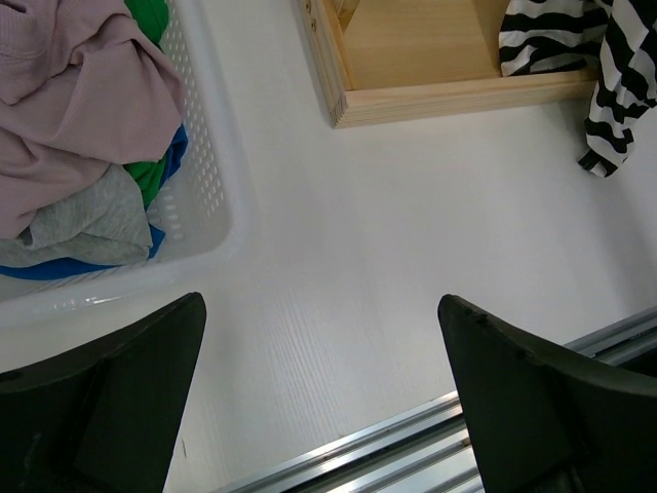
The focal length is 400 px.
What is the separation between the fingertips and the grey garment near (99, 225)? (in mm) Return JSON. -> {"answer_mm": 218}
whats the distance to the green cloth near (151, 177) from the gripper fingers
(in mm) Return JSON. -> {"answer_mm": 241}
